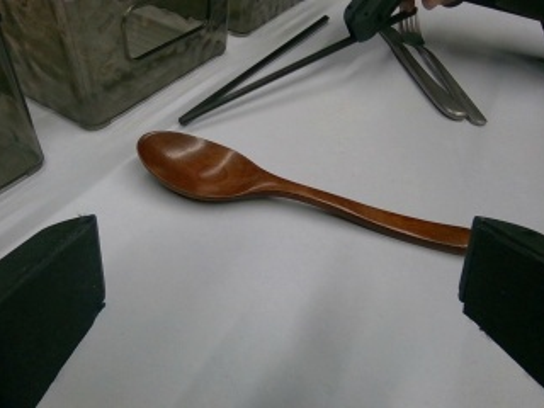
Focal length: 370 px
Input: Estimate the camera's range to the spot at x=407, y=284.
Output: 18.0 cm.
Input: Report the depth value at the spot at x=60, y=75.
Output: 19.8 cm.
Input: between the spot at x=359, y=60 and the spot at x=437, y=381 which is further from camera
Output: The spot at x=359, y=60.
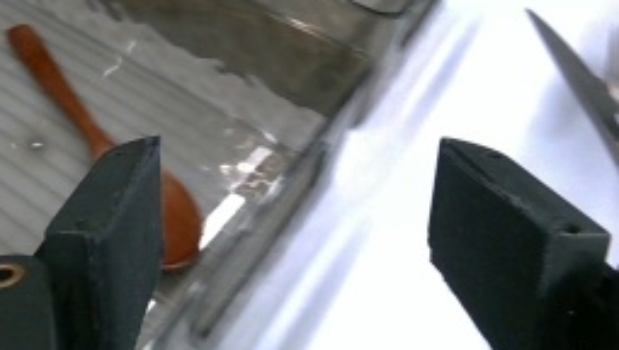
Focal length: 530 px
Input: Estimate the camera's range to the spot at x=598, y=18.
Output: 37.9 cm.
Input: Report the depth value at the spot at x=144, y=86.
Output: 28.0 cm.
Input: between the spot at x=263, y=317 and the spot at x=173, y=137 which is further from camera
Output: The spot at x=173, y=137.
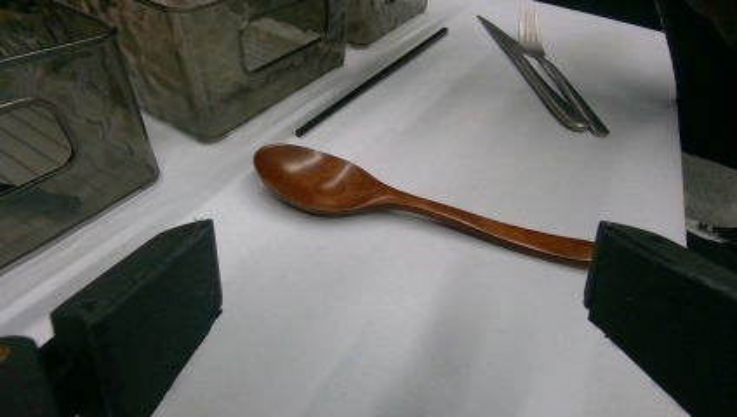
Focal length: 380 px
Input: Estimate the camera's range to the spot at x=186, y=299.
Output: 7.4 cm.
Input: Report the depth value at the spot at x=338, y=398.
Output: 13.7 cm.
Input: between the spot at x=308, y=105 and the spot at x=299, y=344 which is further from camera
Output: The spot at x=308, y=105.
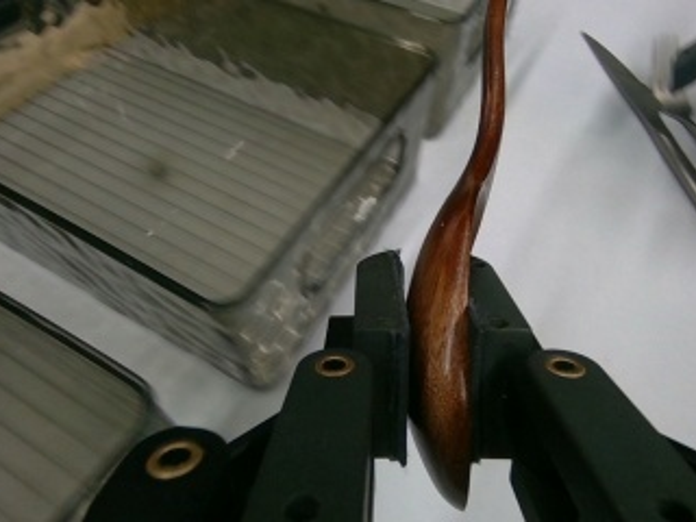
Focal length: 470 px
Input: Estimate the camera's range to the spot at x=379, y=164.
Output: 20.0 cm.
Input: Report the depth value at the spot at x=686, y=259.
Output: 24.1 cm.
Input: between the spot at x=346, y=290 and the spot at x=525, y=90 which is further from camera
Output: The spot at x=525, y=90.
